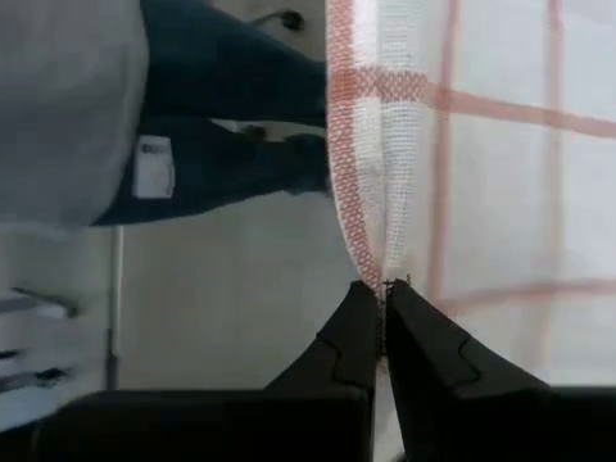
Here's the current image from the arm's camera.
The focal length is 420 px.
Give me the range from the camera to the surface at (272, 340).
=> 126.3 cm
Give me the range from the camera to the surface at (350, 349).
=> 6.8 cm
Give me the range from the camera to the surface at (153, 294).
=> 159.3 cm
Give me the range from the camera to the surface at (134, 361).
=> 164.6 cm
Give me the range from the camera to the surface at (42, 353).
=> 196.4 cm
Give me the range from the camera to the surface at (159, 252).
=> 157.9 cm
